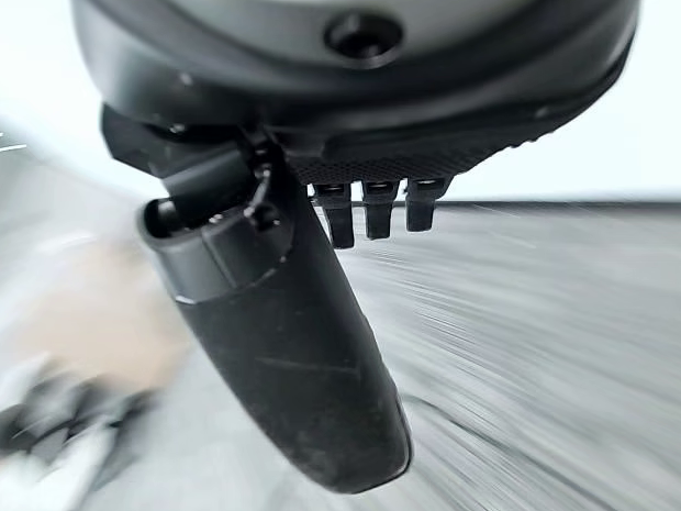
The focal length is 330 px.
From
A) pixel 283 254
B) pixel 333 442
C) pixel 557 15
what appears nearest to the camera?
pixel 557 15

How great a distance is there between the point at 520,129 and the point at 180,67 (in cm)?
5.1

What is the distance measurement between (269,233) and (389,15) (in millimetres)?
36

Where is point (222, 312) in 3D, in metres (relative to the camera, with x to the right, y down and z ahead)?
(-0.022, 0.011, 0.062)

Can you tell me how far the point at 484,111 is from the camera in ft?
0.17

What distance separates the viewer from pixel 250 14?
43 millimetres

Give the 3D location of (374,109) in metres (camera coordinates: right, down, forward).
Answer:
(0.005, -0.021, 0.050)

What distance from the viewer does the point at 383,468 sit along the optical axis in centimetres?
9.6

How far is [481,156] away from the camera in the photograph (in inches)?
2.56

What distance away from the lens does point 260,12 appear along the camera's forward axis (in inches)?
1.69

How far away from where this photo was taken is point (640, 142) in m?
0.53

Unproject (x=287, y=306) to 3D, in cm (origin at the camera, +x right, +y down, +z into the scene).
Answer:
(-1.0, 1.0, 6.5)

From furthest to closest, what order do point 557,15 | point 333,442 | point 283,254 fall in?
1. point 333,442
2. point 283,254
3. point 557,15

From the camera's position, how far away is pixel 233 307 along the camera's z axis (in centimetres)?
6.2

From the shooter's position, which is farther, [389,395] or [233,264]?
[389,395]

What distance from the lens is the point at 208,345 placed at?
65mm

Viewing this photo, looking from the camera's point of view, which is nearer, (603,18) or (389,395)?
(603,18)

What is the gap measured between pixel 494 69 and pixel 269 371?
2.59 inches

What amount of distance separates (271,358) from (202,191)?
0.04m

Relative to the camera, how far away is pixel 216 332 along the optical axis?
2.50 inches

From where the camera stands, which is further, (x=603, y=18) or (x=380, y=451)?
(x=380, y=451)
